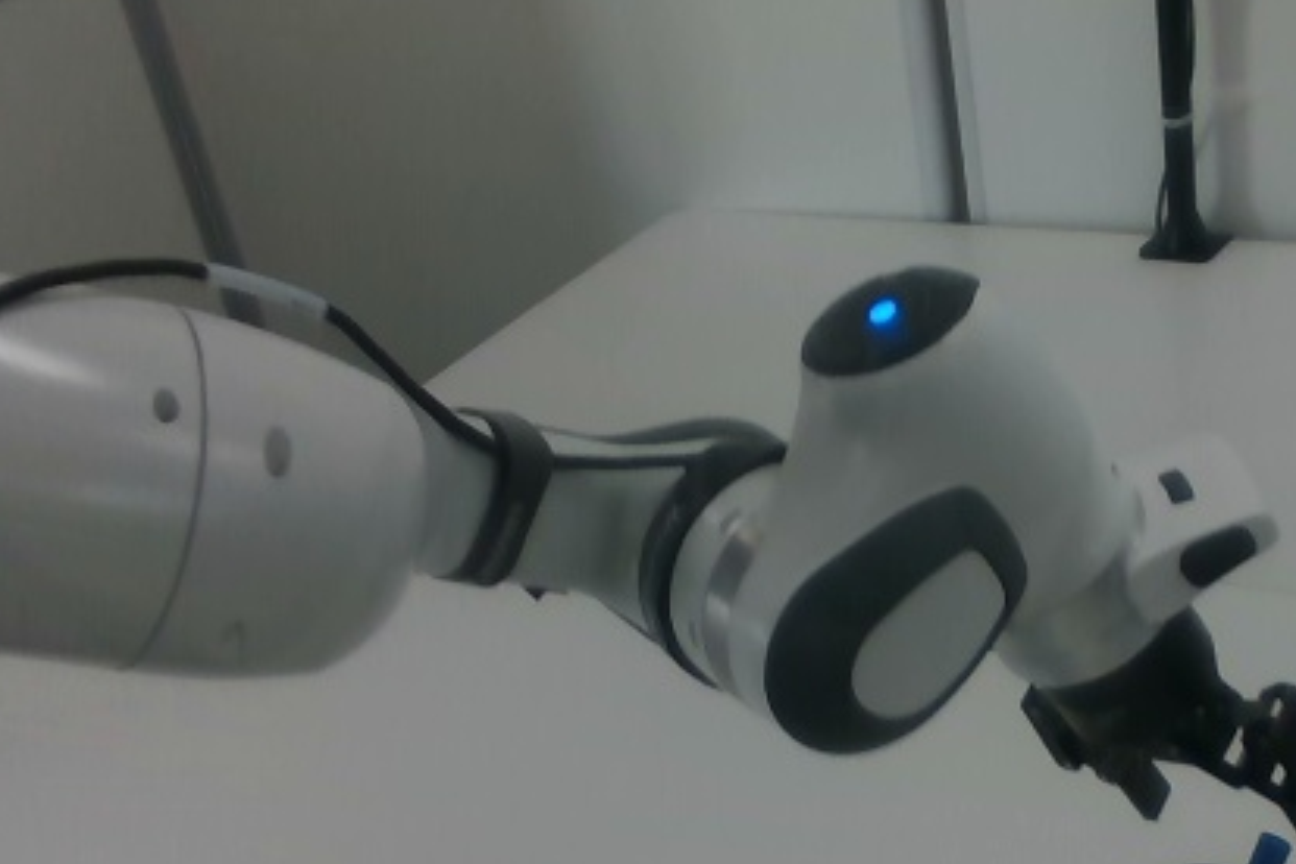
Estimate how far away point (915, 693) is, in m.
0.70
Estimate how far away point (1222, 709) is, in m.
0.83
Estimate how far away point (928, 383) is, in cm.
67.7
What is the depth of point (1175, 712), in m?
0.81
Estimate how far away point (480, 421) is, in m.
0.70
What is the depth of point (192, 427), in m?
0.53
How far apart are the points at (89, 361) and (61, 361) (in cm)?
0.7
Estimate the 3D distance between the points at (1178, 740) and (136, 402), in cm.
47.6
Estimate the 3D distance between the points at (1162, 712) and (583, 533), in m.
0.26
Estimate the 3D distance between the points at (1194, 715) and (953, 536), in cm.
19.2
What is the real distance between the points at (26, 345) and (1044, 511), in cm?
35.9
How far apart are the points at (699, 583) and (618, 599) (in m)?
0.06
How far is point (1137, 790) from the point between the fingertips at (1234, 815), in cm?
4.8
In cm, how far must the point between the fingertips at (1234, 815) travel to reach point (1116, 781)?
6.0
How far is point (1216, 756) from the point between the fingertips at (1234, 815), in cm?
8.4
